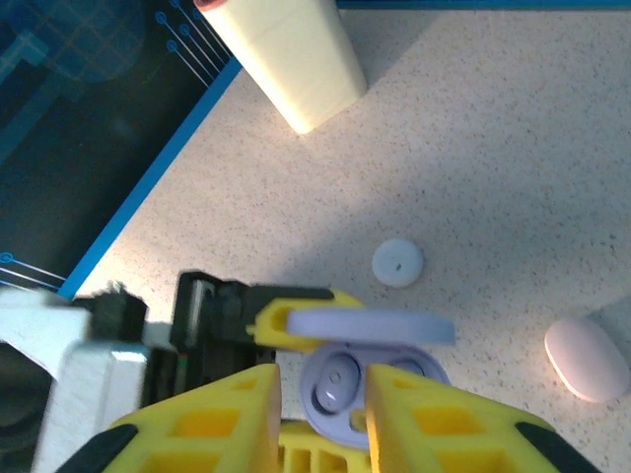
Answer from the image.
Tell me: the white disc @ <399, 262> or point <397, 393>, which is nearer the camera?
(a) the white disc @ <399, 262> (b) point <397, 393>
(b) point <397, 393>
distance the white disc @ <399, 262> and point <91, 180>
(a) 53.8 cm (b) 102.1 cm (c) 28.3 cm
(a) 53.8 cm
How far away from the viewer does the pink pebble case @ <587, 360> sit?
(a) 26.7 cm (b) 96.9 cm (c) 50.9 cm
(a) 26.7 cm
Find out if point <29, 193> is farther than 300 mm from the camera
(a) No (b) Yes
(b) Yes
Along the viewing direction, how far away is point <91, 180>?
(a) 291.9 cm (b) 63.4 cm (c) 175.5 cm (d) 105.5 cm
(b) 63.4 cm
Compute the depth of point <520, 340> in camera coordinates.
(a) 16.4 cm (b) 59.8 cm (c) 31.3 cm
(c) 31.3 cm
